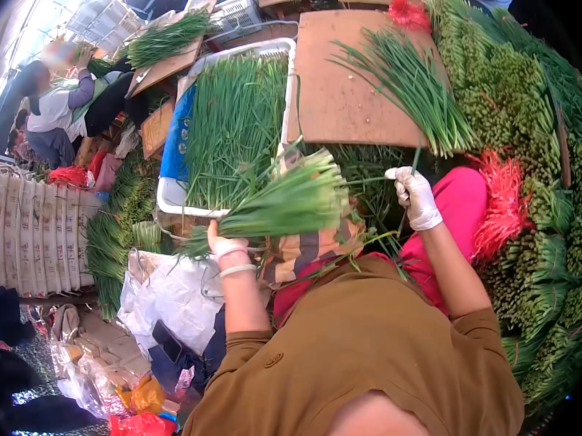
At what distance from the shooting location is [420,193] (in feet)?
1.132

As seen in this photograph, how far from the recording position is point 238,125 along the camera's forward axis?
68.9 cm

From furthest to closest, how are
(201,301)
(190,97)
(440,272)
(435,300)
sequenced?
(190,97) → (201,301) → (435,300) → (440,272)

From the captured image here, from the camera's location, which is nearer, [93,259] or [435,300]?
[435,300]

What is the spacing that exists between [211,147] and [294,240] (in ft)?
1.624

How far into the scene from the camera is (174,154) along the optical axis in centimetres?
71.3

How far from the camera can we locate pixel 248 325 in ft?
1.231

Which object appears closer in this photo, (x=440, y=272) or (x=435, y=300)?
(x=440, y=272)

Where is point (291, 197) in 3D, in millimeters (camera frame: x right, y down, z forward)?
(1, -36, 398)

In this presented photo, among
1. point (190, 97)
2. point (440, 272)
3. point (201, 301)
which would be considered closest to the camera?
point (440, 272)

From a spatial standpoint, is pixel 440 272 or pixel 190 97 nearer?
pixel 440 272

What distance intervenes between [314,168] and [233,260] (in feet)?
0.808

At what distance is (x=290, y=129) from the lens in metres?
0.543

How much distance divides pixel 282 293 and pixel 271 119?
52.9 cm

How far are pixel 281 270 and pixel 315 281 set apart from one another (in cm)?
7.5

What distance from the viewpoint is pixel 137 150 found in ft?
3.811

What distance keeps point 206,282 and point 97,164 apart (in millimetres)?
1147

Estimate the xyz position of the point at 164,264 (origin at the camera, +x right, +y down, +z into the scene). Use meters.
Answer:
(-0.404, 0.149, 0.621)

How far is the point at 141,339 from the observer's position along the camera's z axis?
0.631m

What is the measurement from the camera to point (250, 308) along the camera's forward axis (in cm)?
39.3

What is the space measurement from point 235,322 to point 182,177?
614mm

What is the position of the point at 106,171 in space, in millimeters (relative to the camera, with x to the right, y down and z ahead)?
(-1158, -298, 1032)

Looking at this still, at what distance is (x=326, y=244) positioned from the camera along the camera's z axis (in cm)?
45.4
